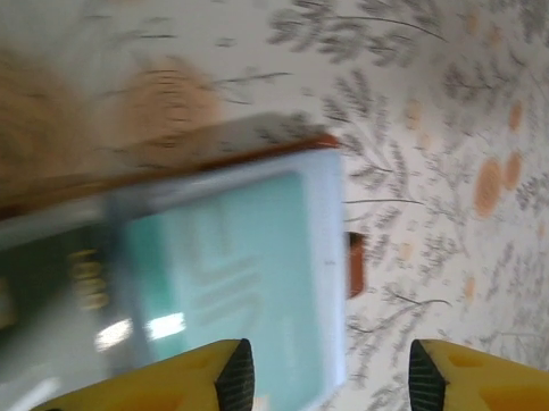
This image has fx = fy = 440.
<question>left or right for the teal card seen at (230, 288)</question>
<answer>left</answer>
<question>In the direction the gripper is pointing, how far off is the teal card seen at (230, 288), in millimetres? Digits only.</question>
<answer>36</answer>
